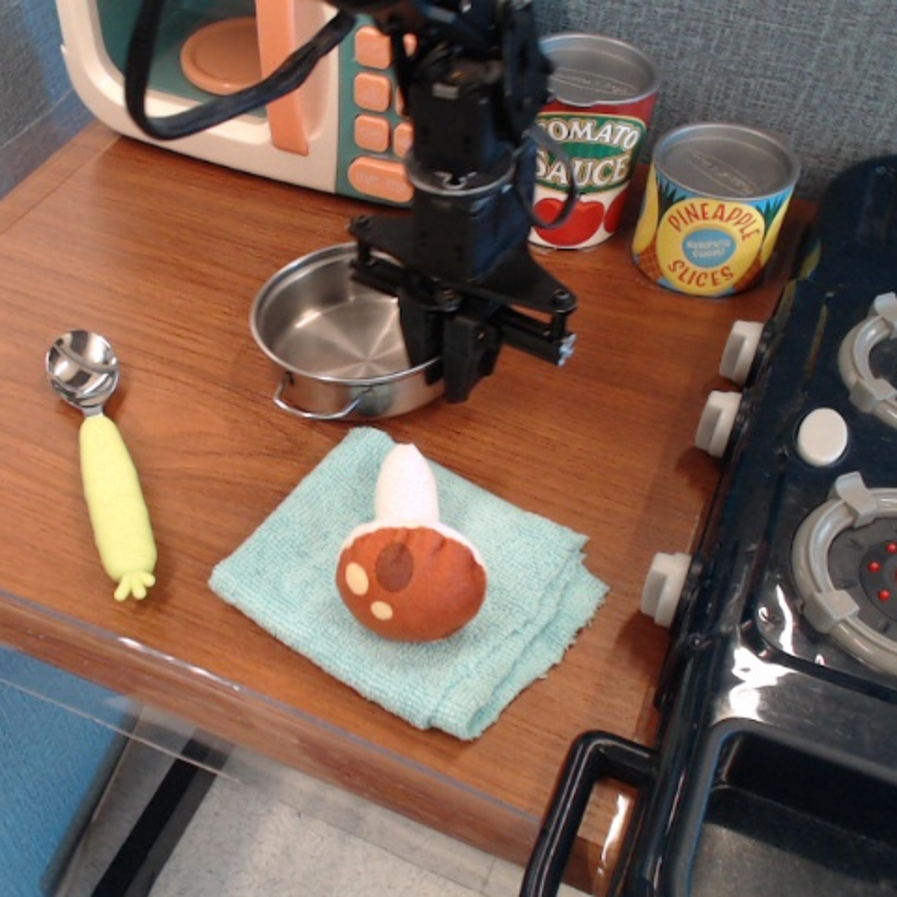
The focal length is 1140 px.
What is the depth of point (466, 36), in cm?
34.8
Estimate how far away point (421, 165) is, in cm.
41.0
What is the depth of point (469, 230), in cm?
41.8
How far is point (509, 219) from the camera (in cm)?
43.8
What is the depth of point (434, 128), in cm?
39.5
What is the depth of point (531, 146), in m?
0.426
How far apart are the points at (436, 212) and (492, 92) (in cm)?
5.3
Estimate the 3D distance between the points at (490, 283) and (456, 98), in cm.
7.7
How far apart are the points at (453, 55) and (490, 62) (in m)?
0.014
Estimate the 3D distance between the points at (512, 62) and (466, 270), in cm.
8.6
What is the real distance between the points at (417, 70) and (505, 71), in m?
0.036
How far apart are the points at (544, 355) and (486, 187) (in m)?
0.075
